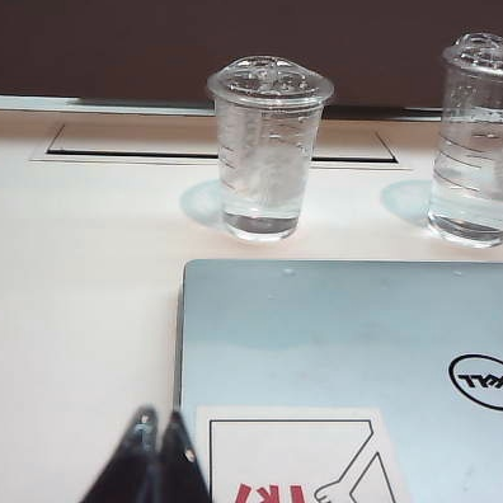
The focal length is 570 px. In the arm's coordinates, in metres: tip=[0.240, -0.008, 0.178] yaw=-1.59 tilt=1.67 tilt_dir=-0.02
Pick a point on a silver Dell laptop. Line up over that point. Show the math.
Silver Dell laptop: pixel (482, 362)
Where the gripper would land: below the image
Offset right in the image: about 0.154 m
Offset up in the image: about 0.186 m
Image right, in the arm's axes = (cos(yaw), sin(yaw)) = (cos(-1.59), sin(-1.59)) = (-0.019, -1.000)
Image up, in the arm's axes = (-sin(yaw), cos(yaw)) = (1.000, -0.019)
Move = offset right * image right + offset up * image up = 0.154 * (-0.019, -1.000) + 0.186 * (1.000, -0.019) = (0.183, -0.158) m
Target = tip + move = (0.240, -0.008) + (0.183, -0.158) = (0.423, -0.166) m
Distance to move = sqrt(0.183^2 + (-0.158)^2) = 0.242 m
Lined up to begin with (within 0.02 m)? 0.242 >= 0.02, so no
